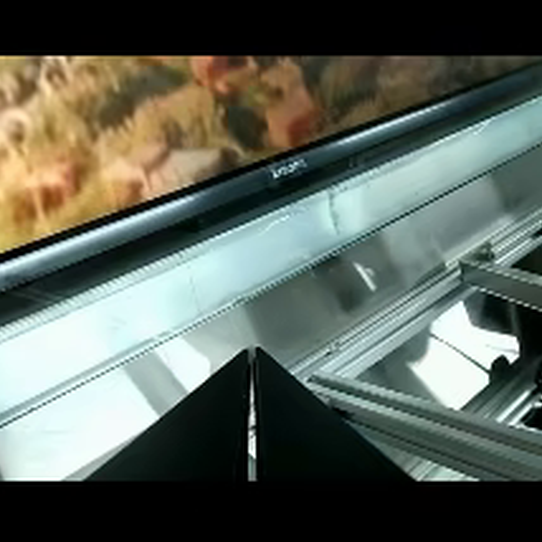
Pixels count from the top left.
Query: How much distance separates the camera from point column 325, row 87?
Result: ~400 mm
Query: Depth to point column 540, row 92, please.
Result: ~547 mm
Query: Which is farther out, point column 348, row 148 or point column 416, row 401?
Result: Point column 348, row 148
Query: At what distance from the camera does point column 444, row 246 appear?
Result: ~467 mm
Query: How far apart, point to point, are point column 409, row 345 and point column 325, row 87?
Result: ~186 mm
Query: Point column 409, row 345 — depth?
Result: ~432 mm
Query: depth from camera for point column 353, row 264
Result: ~403 mm
